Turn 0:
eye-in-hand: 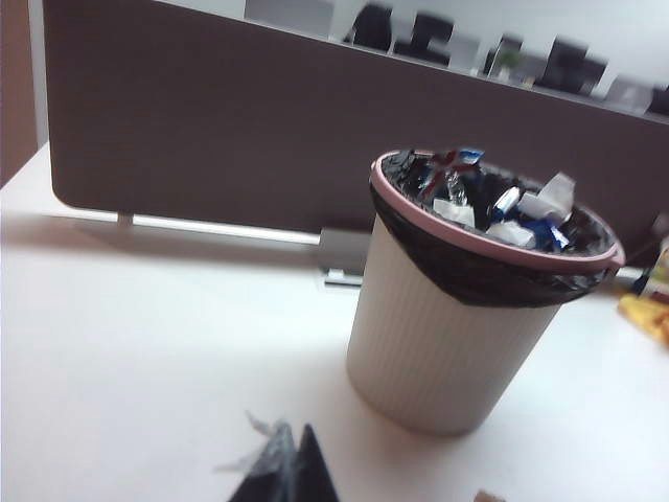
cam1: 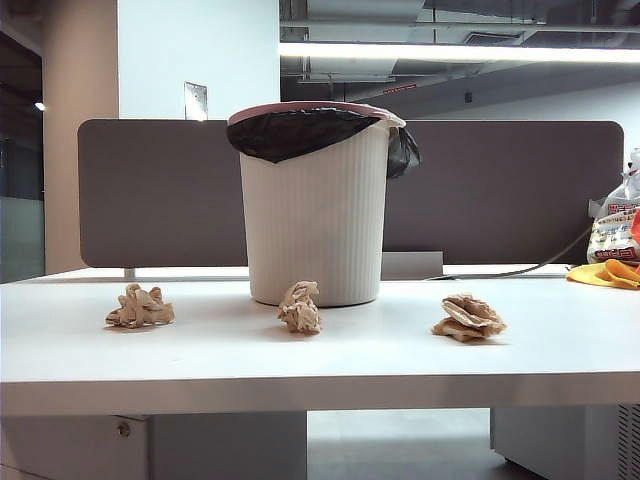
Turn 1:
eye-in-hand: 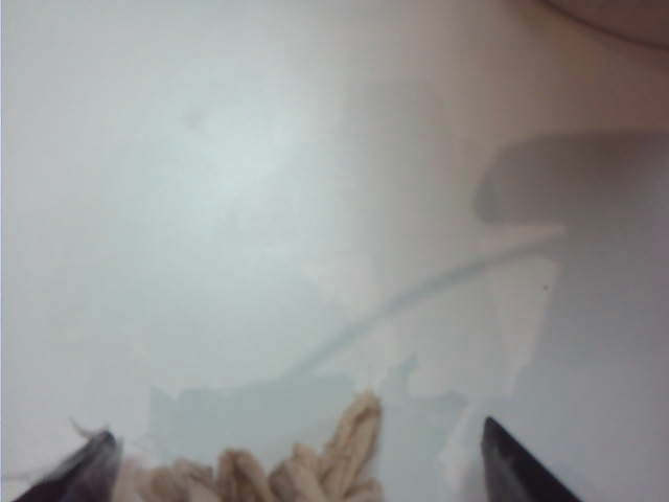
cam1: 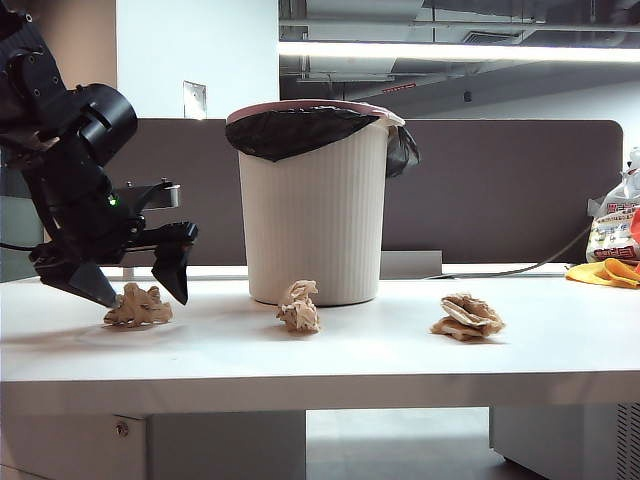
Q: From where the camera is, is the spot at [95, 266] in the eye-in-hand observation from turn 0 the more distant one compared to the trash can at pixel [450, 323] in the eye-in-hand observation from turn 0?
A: yes
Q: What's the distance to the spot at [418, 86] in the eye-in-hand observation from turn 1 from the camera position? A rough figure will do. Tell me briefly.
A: Around 6 inches.
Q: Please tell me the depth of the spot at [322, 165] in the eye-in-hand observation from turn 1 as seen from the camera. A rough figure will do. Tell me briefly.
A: 6 inches from the camera.
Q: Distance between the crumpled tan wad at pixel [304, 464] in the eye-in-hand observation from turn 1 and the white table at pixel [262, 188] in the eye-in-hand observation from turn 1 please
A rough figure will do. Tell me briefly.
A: It comes to 3 inches.
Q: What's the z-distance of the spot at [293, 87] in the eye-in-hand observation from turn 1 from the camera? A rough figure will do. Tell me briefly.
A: Somewhere near 6 inches.
